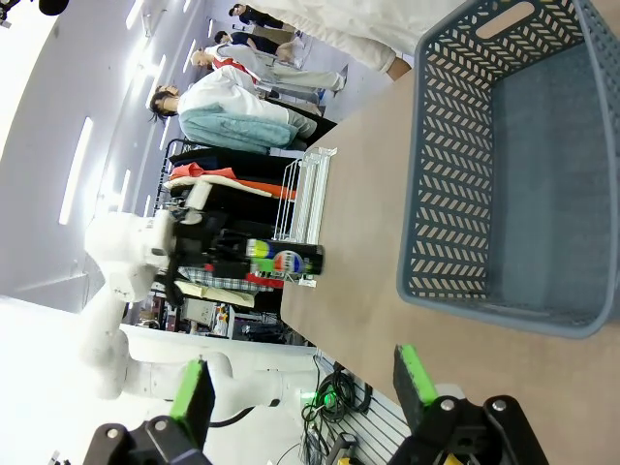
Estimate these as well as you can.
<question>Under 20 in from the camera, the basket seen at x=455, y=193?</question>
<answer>yes</answer>
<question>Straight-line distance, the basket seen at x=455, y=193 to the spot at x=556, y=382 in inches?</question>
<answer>8.6 in</answer>
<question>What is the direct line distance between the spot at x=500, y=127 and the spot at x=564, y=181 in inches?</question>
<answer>4.7 in</answer>
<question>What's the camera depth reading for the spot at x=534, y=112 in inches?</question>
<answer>12.3 in</answer>
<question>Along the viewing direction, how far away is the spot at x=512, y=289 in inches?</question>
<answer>12.8 in</answer>
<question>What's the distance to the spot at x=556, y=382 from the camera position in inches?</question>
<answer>10.2 in</answer>
